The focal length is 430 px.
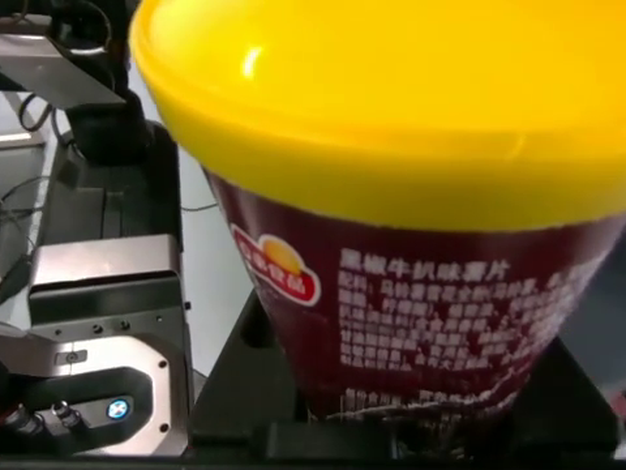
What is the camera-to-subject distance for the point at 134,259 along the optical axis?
0.45 meters

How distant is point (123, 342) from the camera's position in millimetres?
409

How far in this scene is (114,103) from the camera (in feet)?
1.54

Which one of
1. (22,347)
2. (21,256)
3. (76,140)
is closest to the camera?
(22,347)

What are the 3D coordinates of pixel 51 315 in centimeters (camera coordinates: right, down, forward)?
(-25.4, 7.8, 43.4)

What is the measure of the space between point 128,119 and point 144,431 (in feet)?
1.07

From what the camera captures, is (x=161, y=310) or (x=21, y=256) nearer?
(x=161, y=310)

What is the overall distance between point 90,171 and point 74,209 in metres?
0.06

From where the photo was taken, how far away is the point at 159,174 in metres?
0.53

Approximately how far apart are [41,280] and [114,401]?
0.469 feet

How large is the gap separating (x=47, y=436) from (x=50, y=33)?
1.188 feet

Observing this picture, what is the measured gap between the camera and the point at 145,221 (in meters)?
0.48

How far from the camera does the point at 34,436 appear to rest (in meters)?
0.36

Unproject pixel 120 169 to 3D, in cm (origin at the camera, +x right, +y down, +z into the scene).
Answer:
(-22.7, -7.9, 52.4)

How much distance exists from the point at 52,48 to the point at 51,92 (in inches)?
1.98

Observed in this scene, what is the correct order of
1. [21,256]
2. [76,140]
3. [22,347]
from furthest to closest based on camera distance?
[21,256], [76,140], [22,347]

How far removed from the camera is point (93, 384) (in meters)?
0.39

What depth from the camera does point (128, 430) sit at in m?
0.38

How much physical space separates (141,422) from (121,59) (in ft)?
1.14

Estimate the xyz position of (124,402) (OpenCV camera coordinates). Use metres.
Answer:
(-0.169, 0.151, 0.396)

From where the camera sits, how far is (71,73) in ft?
1.41

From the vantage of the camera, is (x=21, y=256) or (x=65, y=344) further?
(x=21, y=256)
